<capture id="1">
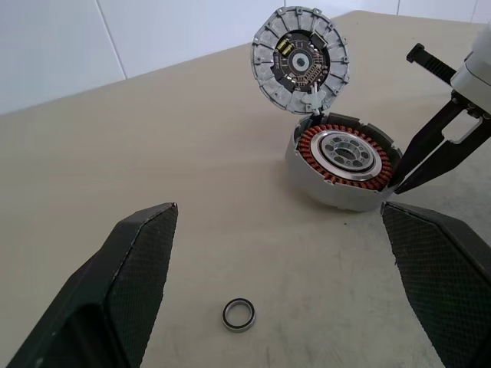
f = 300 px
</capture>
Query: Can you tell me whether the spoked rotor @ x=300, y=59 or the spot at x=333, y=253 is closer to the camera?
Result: spot at x=333, y=253
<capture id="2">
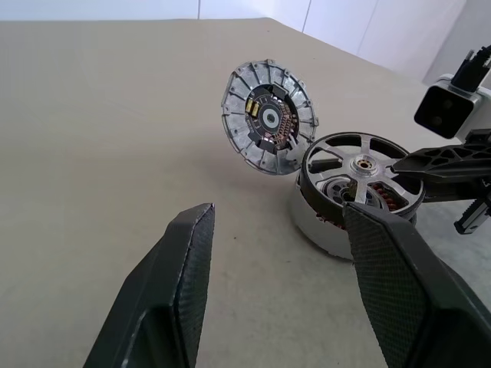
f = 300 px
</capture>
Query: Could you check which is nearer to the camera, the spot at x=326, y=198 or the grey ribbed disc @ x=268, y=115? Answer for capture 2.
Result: spot at x=326, y=198
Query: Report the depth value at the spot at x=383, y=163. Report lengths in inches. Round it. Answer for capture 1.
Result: 10
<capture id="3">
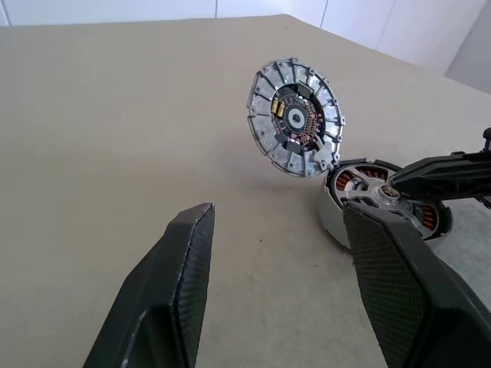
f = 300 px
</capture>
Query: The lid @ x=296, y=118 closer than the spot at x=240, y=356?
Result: no
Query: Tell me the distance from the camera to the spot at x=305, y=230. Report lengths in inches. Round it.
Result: 9
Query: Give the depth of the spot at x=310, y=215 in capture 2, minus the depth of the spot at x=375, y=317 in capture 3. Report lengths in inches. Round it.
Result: 5
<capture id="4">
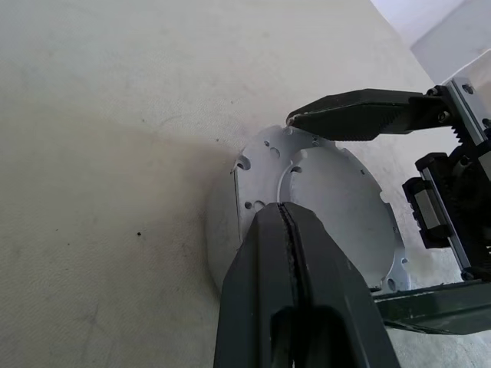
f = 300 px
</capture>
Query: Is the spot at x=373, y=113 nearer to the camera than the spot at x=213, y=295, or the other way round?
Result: spot at x=213, y=295
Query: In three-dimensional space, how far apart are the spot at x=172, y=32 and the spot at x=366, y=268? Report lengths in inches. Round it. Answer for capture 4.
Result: 6
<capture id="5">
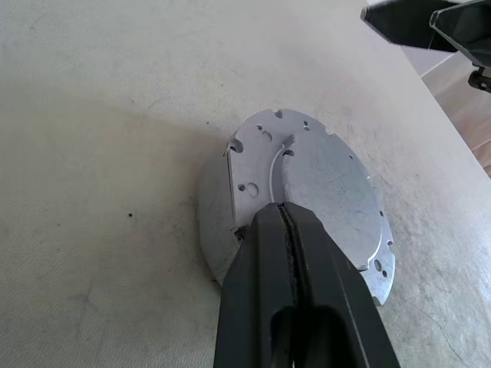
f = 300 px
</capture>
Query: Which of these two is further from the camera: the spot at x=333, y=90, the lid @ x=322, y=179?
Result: spot at x=333, y=90
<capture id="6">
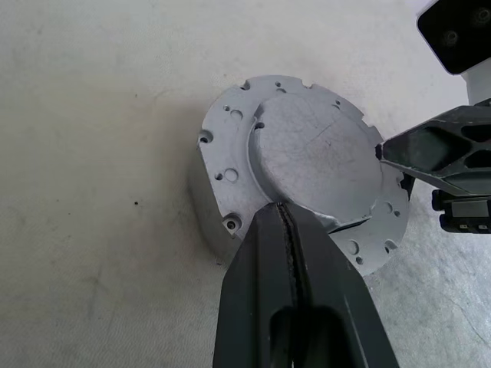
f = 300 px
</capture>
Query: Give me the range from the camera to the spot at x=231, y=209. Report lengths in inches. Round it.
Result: 4
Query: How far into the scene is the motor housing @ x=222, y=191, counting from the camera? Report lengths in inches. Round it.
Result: 4
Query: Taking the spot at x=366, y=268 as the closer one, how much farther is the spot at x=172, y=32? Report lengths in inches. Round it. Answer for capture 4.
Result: 2
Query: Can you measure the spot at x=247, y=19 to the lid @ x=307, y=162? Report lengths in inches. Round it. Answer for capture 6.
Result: 6
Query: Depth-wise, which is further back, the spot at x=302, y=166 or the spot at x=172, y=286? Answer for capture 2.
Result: spot at x=302, y=166
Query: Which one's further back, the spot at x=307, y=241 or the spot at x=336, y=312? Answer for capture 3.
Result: spot at x=307, y=241
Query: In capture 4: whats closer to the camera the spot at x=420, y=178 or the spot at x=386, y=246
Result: spot at x=386, y=246
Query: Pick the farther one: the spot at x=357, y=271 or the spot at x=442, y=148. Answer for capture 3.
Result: spot at x=442, y=148
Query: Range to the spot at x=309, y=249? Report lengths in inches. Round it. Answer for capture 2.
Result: 9
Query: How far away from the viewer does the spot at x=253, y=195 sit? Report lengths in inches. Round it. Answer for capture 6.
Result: 4
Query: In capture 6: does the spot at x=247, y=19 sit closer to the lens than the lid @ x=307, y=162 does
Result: no
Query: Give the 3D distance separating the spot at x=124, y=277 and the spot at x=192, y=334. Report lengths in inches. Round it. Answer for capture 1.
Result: 5
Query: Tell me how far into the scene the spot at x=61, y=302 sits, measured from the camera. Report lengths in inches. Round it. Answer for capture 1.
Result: 2
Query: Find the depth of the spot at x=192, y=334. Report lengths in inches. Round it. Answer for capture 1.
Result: 7
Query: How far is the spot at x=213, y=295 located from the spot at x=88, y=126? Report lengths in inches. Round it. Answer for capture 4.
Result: 3
